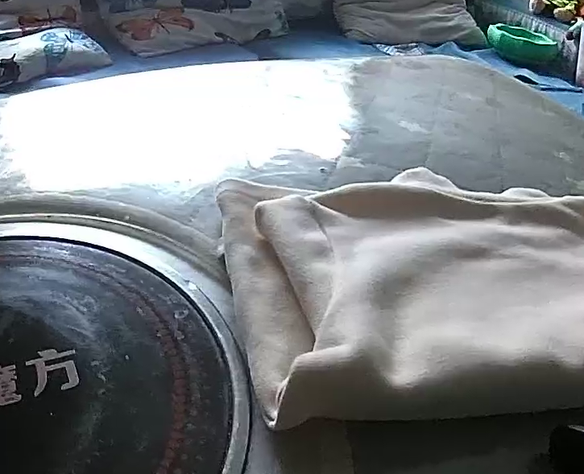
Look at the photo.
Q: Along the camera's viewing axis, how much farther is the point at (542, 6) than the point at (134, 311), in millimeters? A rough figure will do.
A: 1905 mm
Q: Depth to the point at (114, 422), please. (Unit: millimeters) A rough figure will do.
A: 200 mm
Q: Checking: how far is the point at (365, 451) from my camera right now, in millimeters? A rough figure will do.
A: 197 mm
